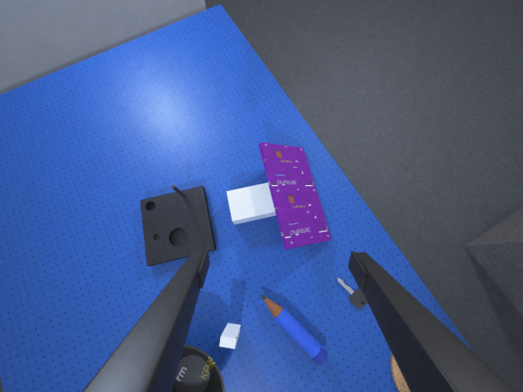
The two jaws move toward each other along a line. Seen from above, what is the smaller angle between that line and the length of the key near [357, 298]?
About 45 deg.

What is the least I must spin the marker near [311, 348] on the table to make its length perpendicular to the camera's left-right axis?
About 47 deg.

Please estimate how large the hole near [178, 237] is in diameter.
About 0.026m.

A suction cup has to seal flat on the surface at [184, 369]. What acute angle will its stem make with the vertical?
About 0 deg.

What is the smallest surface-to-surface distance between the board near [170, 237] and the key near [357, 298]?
About 0.171m.

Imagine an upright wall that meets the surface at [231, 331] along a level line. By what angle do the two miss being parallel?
About 0 deg.

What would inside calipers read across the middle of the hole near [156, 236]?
About 0.009m.

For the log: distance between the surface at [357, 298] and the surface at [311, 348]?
About 0.086m.

